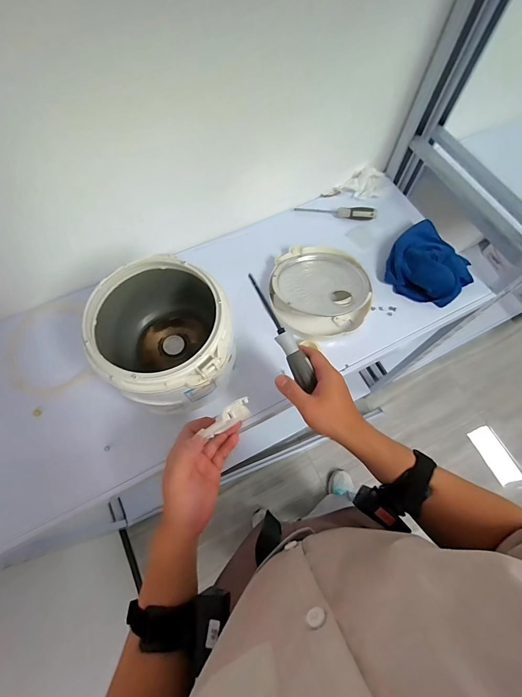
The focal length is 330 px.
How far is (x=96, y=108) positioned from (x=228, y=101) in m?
0.267

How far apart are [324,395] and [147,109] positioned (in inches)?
26.87

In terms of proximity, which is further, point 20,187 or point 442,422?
point 442,422

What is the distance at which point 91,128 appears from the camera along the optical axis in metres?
0.655

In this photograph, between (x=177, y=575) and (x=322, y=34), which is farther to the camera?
(x=322, y=34)

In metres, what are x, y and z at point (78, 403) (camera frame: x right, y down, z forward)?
(-0.375, 0.114, 0.679)

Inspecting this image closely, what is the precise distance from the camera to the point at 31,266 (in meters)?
0.633

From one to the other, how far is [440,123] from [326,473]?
1251 mm

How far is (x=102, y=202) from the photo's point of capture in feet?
2.329

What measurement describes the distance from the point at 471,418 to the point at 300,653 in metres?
1.757

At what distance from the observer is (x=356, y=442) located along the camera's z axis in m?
0.419

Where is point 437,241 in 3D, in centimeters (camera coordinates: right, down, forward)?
(37.5, -22.7, 70.2)

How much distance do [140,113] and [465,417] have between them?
182.2cm

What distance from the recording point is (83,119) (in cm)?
64.3

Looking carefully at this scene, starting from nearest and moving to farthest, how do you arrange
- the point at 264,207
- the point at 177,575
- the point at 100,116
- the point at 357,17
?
the point at 177,575
the point at 357,17
the point at 100,116
the point at 264,207

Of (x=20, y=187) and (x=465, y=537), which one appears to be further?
(x=20, y=187)

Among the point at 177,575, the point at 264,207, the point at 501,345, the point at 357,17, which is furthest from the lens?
the point at 501,345

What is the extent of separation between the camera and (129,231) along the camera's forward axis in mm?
762

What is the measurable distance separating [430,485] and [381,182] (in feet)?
2.356

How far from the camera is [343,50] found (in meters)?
0.627

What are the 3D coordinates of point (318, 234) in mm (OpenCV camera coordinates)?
(135, -267, 779)

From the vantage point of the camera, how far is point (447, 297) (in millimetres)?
668

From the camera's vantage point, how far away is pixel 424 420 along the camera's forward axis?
67.82 inches
